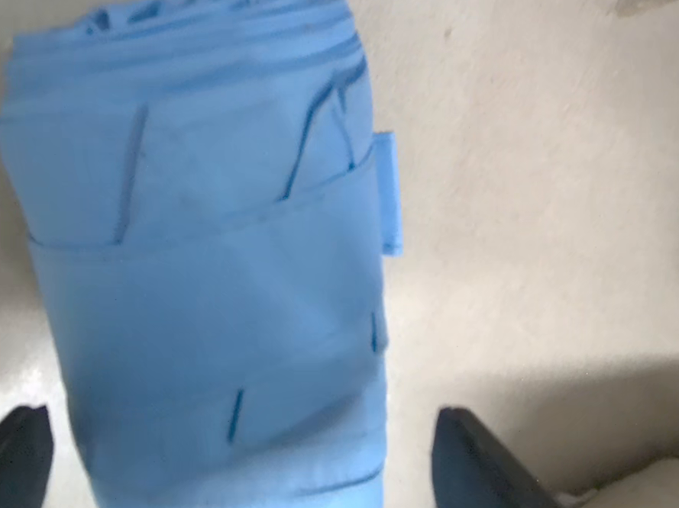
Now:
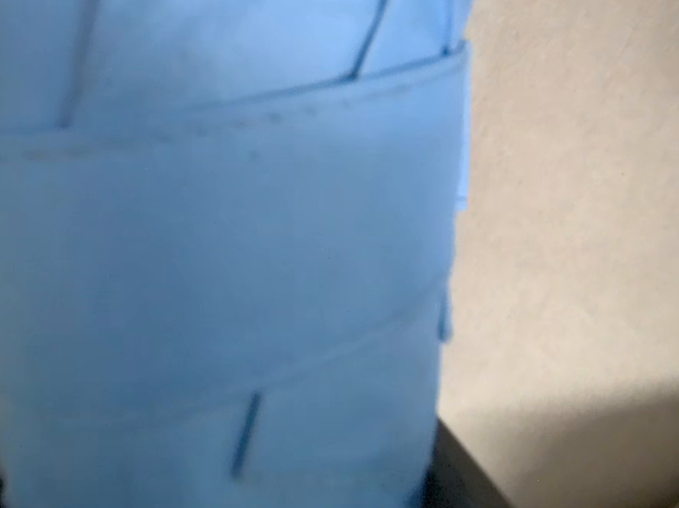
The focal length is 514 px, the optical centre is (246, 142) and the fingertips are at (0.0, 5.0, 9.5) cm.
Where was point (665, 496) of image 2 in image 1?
[639, 458]
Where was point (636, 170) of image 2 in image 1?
[593, 182]
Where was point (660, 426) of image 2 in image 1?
[629, 397]
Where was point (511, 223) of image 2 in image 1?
[493, 222]
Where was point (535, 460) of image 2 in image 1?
[524, 419]
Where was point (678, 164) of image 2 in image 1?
[629, 177]
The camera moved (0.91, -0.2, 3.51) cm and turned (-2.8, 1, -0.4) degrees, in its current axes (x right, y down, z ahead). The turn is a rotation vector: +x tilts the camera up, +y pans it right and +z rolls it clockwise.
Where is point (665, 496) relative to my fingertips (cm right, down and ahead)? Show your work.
Same point in image 1: (639, 458)
Lens distortion: small
Without the rotation = (639, 458) rotated by (2.8, -1, 0.4) degrees = (612, 423)
Parallax in y = 423 - 496 = -73 px
Pixels from centre = 423 - 142 = 281 px
Depth = (focal length * move down - pixels from centre * move ahead) / parallax = (514 * (-0.2) - 281 * 3.51) / (-73) = (-102.8 - 986.31) / (-73) = -1089.11 / (-73) = 14.9 cm
Right of the camera: about 12.2 cm
Down from the camera: about 9.7 cm
From the fingertips = (right, down, depth) - fingertips = (12.2, 9.7, 14.9) - (0.0, 5.0, 9.5) = (12.2, 4.7, 5.4) cm
Would the fingertips close on that exact spot? no
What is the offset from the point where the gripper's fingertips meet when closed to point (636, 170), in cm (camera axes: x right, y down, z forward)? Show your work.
Same point in image 1: (593, 182)
Lens distortion: small
Without the rotation = (593, 182) rotated by (2.8, -1, 0.4) degrees = (579, 159)
Parallax in x = 579 - 636 = -57 px
Pixels from centre = 579 - 246 = 333 px
Depth = (focal length * move right - pixels from centre * move ahead) / parallax = (514 * 0.91 - 333 * 3.51) / (-57) = (467.74 - 1168.83) / (-57) = -701.09 / (-57) = 12.3 cm
Right of the camera = (x - centre x) * depth / focal length = (636 - 246) * 12.3 / 514 = 9.3 cm
Down from the camera = (y - centre y) * depth / focal length = (170 - 142) * 12.3 / 514 = 0.7 cm
From the fingertips = (right, down, depth) - fingertips = (9.3, 0.7, 12.3) - (0.0, 5.0, 9.5) = (9.3, -4.3, 2.8) cm
Would the fingertips close on that exact spot? no
